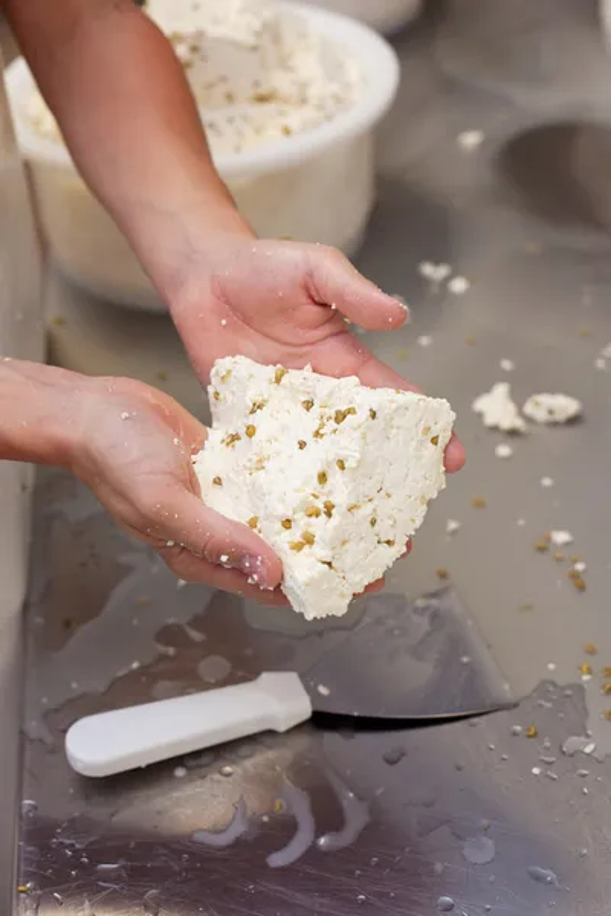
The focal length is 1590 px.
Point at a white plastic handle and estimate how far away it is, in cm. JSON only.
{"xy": [185, 724], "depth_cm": 82.0}
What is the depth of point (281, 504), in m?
0.766
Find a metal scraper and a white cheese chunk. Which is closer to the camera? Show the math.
Metal scraper: pixel (338, 683), depth ≈ 85.3 cm
White cheese chunk: pixel (323, 474), depth ≈ 76.4 cm
Comparison: 76.4 < 85.3
Answer: white cheese chunk
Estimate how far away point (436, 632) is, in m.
0.875
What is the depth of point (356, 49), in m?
1.127
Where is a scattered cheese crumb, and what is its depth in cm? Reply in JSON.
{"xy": [552, 408], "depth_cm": 100.6}
